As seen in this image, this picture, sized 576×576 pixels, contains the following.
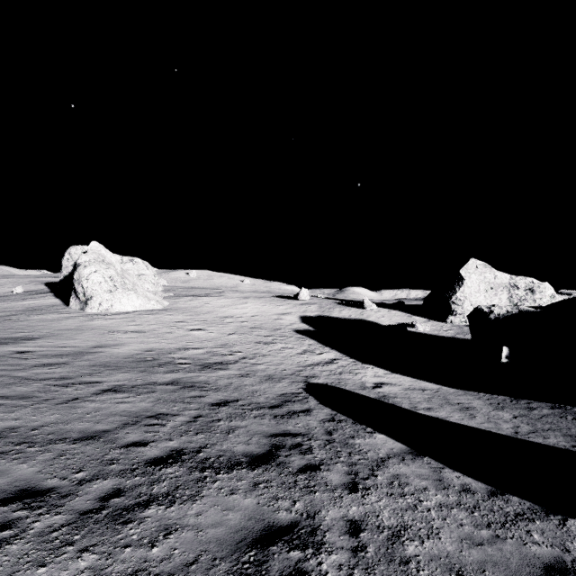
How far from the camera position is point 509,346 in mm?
15516

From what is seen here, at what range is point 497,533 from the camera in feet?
16.3

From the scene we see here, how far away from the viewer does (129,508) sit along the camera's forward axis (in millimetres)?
4664

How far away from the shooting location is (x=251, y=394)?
11984 millimetres

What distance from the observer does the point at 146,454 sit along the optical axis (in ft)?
21.2

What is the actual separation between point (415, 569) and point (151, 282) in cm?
4056

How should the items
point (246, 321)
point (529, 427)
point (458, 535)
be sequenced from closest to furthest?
point (458, 535)
point (529, 427)
point (246, 321)

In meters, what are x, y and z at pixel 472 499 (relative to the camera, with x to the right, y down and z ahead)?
(3.86, 4.41, 6.02)

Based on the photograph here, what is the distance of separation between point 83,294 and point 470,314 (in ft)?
111

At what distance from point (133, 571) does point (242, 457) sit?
3399 millimetres

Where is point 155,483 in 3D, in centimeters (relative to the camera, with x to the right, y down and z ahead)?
(-249, 367, 540)

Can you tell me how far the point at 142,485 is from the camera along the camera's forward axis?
5305 mm

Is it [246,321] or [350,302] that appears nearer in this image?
[246,321]

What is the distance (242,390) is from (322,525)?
8.09 m

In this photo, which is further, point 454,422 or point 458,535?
point 454,422

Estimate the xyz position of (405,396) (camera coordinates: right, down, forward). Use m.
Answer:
(5.73, 5.30, 14.06)

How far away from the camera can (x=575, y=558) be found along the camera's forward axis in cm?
451

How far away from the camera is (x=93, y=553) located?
12.2 feet

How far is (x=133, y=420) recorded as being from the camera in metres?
8.20

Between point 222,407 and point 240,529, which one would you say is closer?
point 240,529

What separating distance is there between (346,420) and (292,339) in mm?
14735

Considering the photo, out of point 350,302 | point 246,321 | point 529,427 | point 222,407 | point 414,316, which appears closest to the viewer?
point 222,407

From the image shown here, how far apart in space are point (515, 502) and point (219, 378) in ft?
36.2
